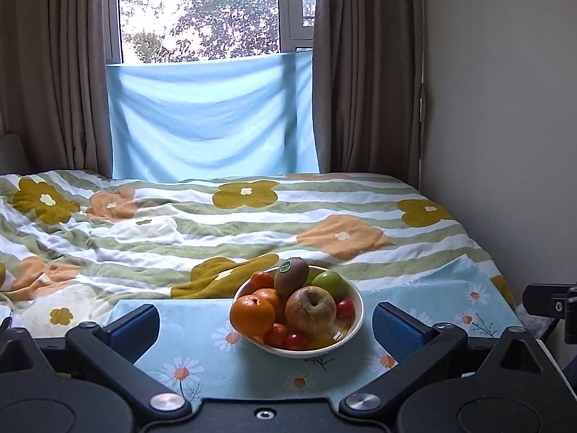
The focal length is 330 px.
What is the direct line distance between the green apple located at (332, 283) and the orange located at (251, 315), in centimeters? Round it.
~15cm.
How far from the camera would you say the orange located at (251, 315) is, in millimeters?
~415mm.
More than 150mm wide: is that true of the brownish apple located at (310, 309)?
No.
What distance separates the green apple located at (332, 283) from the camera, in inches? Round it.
~20in.
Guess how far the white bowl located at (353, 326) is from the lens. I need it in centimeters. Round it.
~44cm.
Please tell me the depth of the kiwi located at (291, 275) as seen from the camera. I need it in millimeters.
~474mm.
